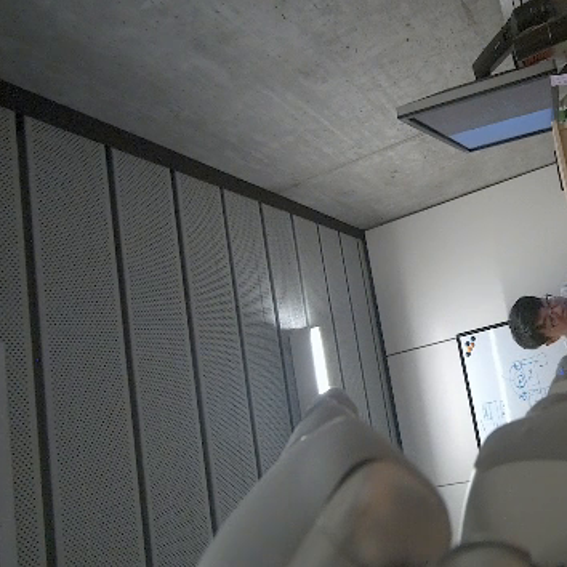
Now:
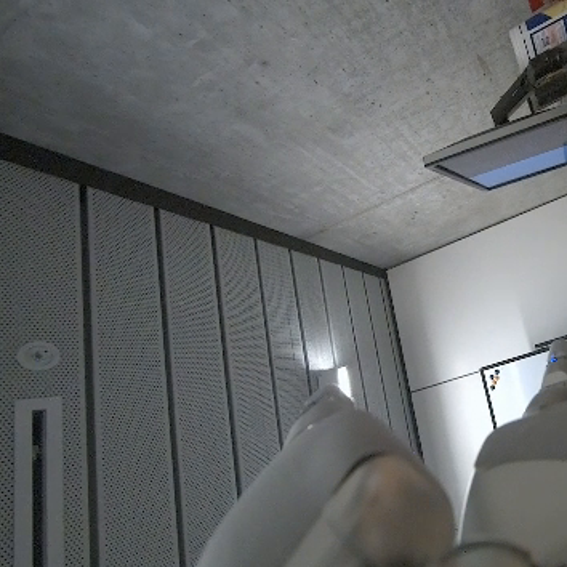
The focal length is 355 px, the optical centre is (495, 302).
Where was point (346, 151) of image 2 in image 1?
[320, 98]
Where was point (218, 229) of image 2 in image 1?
[180, 175]
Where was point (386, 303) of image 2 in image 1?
[364, 265]
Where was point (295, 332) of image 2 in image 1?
[265, 289]
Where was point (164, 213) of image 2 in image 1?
[116, 153]
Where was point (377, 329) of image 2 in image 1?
[353, 290]
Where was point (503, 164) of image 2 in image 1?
[484, 123]
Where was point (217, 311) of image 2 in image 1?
[179, 262]
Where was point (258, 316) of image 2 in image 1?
[225, 269]
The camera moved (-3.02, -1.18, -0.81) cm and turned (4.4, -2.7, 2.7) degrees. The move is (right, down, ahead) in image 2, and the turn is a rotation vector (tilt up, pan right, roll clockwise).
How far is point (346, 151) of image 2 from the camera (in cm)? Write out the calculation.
In image 1: (320, 98)
Lens distortion: small, but non-square pixels can throw off triangulation
Estimated depth ≈ 145.6 cm
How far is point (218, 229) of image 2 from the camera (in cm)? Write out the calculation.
In image 1: (180, 175)
Lens distortion: small, but non-square pixels can throw off triangulation
Estimated depth ≈ 154.5 cm
